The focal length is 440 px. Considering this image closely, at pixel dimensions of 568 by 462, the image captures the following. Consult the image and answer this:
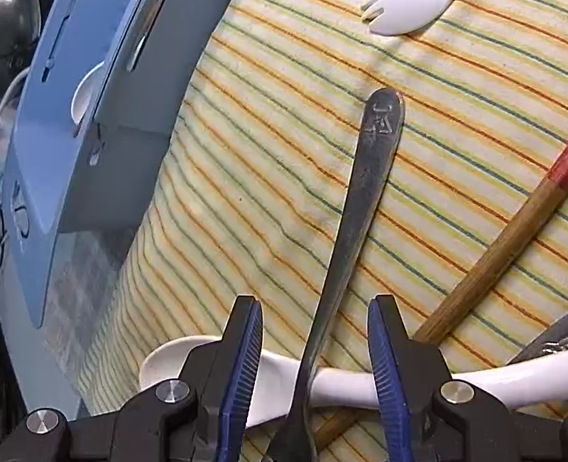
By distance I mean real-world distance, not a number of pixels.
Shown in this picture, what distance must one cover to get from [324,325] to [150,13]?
0.516 ft

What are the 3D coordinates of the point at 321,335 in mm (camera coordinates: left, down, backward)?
(-13, 36, -147)

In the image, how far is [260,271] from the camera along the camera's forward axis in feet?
0.567

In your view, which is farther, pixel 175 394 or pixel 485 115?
pixel 485 115

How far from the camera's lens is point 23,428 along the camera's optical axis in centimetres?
6.8

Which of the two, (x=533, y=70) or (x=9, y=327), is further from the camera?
(x=9, y=327)

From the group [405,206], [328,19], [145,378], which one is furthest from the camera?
[145,378]

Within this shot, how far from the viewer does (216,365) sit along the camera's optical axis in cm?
9.2

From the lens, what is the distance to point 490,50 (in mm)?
116

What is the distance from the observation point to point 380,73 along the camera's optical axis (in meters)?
0.142

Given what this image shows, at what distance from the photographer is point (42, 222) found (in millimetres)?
232

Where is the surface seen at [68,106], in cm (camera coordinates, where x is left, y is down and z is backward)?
(18.5, -10.1, -33.1)

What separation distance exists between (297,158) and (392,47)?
54mm

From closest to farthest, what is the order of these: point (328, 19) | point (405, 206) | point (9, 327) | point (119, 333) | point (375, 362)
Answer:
point (375, 362) < point (405, 206) < point (328, 19) < point (119, 333) < point (9, 327)

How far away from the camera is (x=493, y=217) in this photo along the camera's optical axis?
11.5 cm

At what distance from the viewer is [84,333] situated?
342 mm

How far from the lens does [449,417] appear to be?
0.073 meters

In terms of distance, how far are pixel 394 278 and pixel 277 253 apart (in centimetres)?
4.9

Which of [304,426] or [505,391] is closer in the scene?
[505,391]

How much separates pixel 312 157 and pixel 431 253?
0.190 feet

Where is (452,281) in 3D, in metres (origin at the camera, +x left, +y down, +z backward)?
(-0.050, 0.015, -0.123)

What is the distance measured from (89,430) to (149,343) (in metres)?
0.148

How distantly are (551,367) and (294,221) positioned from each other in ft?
0.336
